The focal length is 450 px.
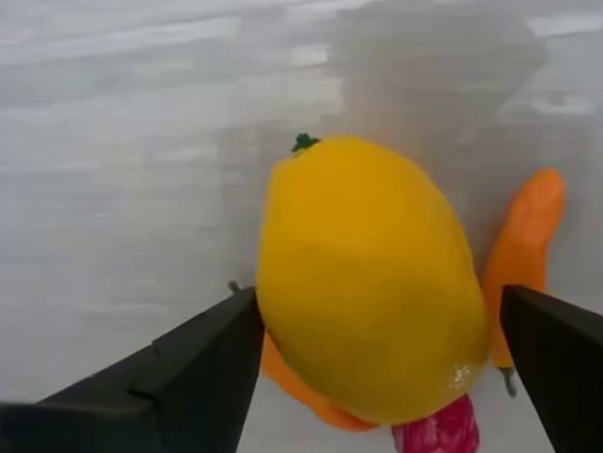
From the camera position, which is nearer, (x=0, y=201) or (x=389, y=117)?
(x=389, y=117)

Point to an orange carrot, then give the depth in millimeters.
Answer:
[521, 257], 111 millimeters

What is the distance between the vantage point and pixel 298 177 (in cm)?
9.9

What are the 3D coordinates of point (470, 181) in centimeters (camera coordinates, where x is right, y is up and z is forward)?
(4.4, 1.2, 11.3)

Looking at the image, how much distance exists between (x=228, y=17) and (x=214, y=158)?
35 millimetres

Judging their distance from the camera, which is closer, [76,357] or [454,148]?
[454,148]

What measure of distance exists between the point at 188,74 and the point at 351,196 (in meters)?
0.056

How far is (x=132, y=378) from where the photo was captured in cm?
6.5

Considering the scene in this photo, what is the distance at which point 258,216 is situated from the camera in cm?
12.6

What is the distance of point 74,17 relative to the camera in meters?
0.116

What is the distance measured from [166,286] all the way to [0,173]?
0.056 metres

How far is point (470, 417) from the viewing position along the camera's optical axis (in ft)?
0.394

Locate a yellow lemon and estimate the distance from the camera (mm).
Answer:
[369,279], 89 mm

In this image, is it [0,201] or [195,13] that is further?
[0,201]

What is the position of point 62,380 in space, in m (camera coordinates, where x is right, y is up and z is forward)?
(-0.081, -0.053, 0.157)

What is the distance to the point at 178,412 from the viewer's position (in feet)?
0.219

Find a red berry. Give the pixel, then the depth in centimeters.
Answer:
(437, 435), 11.8 centimeters

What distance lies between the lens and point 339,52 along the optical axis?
108mm

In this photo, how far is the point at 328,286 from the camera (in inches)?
3.57
